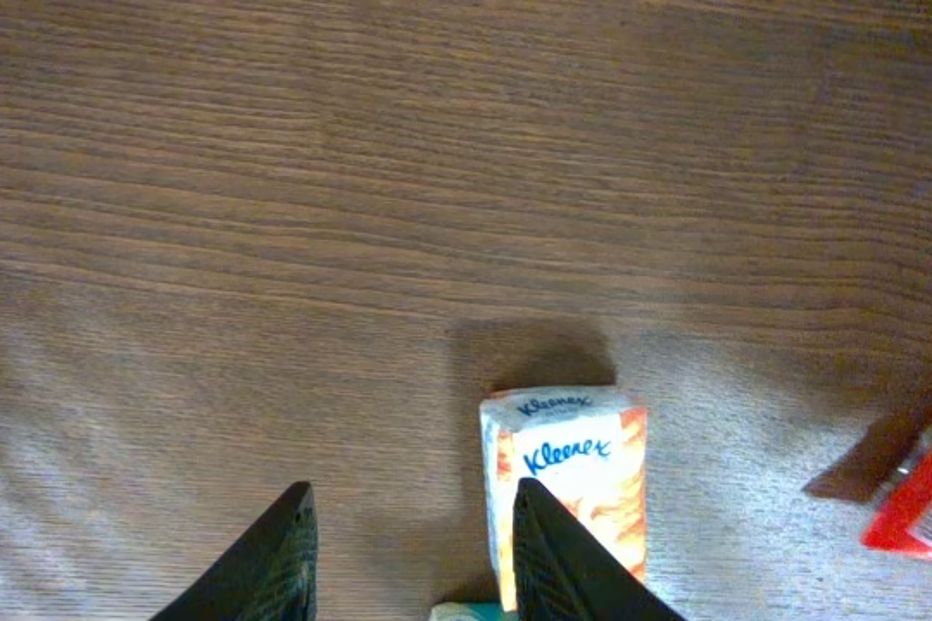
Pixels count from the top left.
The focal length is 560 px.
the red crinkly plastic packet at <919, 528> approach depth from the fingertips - 89 mm.
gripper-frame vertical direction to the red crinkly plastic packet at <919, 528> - Down.
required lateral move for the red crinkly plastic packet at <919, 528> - Right.
